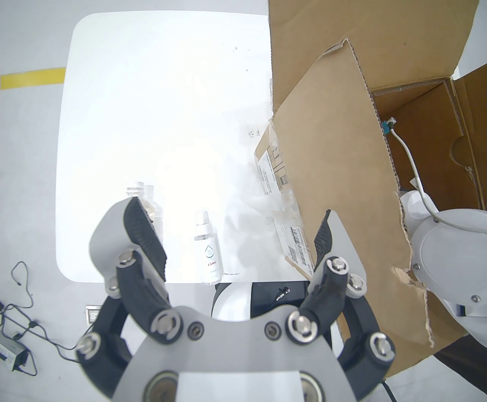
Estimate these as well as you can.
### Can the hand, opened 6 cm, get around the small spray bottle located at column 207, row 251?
Yes

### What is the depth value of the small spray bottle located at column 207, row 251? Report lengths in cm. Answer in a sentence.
The range from the camera to the small spray bottle located at column 207, row 251 is 34.5 cm.

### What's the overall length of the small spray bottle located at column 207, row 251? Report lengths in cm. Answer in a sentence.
The real-world length of the small spray bottle located at column 207, row 251 comes to approximately 13.9 cm.

